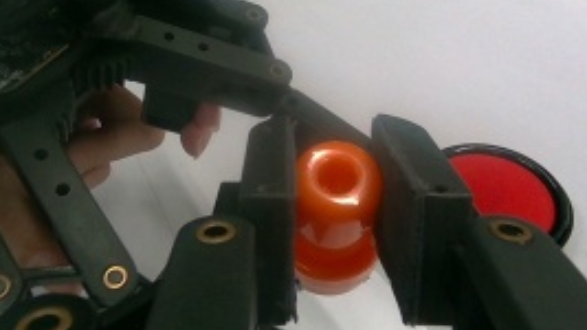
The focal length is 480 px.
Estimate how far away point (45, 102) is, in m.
0.117
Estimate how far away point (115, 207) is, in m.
0.245
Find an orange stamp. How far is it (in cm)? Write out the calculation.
Pixel: (333, 216)
Endpoints: (336, 291), (340, 141)
Apparent span = √((340 - 336)² + (291 - 141)²) = 150 px
Actual span ≈ 3.0 cm
Distance from the camera = focal length · actual span / apparent span = 480 · 3.0 / 150 = 9.6 cm
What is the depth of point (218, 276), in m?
0.061
